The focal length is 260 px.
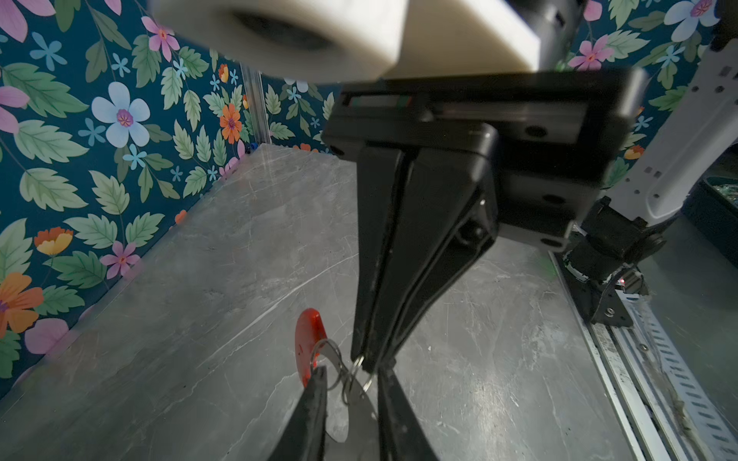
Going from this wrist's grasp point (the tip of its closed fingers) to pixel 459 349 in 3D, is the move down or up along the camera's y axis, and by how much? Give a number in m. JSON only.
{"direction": "down", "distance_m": 0.104}

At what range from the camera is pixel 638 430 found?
313mm

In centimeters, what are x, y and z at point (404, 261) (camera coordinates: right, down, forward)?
(1.7, 0.9, 8.9)

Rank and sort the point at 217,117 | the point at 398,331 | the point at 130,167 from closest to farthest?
the point at 398,331, the point at 130,167, the point at 217,117

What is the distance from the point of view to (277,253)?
0.467m

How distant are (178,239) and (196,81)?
0.304 meters

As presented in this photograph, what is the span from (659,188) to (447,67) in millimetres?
431

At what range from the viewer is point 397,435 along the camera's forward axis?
0.063 meters

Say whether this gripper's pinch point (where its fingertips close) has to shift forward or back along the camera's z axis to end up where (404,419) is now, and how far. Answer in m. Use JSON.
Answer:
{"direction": "back", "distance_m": 0.026}

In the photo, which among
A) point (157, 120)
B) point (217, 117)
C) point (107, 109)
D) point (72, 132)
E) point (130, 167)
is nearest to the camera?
point (72, 132)

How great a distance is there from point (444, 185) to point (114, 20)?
21.26 inches

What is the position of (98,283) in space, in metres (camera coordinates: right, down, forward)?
(-0.395, 0.072, 0.399)

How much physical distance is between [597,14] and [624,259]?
0.434 m

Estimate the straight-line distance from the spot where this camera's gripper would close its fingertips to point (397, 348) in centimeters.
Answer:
2.6

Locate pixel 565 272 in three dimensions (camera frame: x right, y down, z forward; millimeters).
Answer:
(385, 67, 468)

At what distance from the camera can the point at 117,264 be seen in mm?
424

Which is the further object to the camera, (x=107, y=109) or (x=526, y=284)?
(x=526, y=284)

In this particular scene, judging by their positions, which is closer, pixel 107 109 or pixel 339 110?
pixel 339 110

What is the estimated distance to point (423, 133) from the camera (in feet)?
0.278

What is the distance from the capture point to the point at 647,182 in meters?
0.333

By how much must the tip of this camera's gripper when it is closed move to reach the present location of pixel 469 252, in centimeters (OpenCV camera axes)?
(5.2, -4.3, 2.0)

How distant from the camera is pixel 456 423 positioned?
30.7 cm

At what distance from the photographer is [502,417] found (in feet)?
1.031

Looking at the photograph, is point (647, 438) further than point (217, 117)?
No

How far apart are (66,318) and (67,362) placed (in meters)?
0.071

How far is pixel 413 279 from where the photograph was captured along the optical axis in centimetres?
8.7

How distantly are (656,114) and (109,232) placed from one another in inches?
42.33
